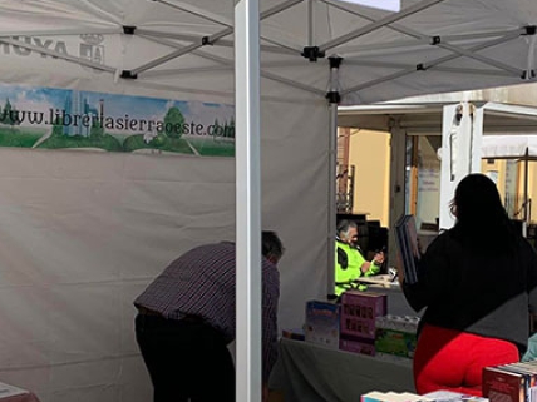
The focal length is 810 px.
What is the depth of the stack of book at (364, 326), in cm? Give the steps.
Opposite edges: (362, 290), (362, 353)
Real size: about 36.8 cm
Apparent size = 353 - 290 = 63 px
Distance from the camera = focal length * real size / apparent size = 810 * 36.8 / 63 = 473.1 cm
